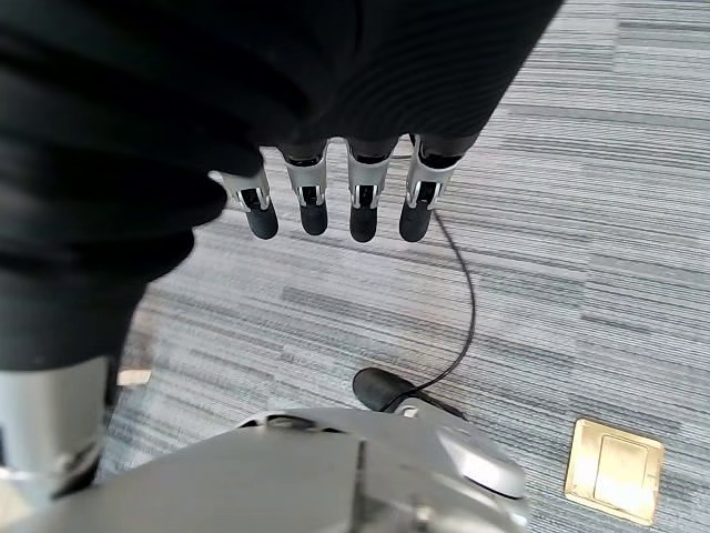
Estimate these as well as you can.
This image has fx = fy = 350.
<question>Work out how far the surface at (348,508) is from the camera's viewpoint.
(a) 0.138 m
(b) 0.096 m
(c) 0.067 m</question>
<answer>(b)</answer>
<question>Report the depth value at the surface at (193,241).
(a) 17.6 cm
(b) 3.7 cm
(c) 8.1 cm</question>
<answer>(c)</answer>
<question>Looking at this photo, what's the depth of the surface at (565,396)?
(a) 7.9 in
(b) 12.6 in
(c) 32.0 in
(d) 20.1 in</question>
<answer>(d)</answer>
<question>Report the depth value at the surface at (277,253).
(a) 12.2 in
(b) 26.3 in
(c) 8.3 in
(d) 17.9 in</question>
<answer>(b)</answer>
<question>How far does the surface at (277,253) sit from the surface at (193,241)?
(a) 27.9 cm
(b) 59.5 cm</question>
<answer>(b)</answer>
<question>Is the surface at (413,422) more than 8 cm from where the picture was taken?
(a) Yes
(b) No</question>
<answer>(a)</answer>
